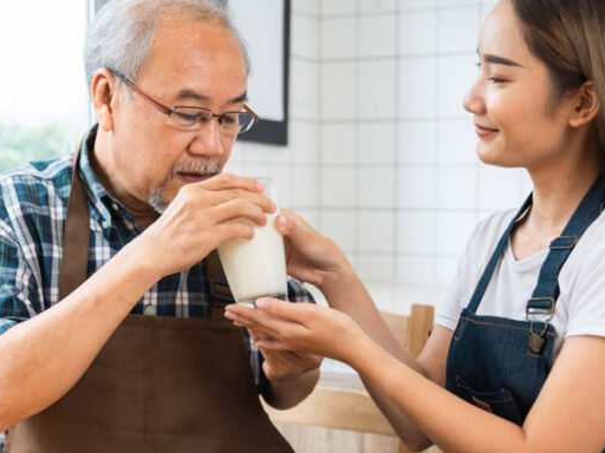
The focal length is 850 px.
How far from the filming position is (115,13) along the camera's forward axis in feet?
4.52

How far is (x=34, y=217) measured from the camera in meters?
1.34

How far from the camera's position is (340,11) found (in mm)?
3144

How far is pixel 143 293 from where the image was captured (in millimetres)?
1146

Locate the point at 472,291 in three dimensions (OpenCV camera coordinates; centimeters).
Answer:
(28, 11, 142)

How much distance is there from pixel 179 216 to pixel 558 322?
0.54m

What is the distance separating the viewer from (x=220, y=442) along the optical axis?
4.42ft

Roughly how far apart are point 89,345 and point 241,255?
0.23m

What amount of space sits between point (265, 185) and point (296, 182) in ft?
6.32

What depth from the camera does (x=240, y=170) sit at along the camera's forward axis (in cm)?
275

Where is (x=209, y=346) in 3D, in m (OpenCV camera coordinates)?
(-0.15, 0.19, 1.38)

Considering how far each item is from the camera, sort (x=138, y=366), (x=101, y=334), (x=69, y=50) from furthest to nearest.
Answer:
(x=69, y=50) > (x=138, y=366) > (x=101, y=334)

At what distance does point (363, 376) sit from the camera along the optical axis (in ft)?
4.01

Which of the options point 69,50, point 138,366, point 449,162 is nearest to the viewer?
point 138,366

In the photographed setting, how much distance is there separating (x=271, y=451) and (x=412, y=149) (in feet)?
6.03

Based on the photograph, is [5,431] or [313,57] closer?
[5,431]

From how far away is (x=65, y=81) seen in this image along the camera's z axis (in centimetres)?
218

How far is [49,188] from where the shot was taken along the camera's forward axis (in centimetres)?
139

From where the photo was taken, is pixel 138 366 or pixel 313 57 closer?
pixel 138 366

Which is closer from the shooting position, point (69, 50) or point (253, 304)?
point (253, 304)

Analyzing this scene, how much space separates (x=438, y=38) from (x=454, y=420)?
6.92ft

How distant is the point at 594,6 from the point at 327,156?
207cm

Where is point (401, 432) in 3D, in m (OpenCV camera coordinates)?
(0.16, 0.34, 1.41)
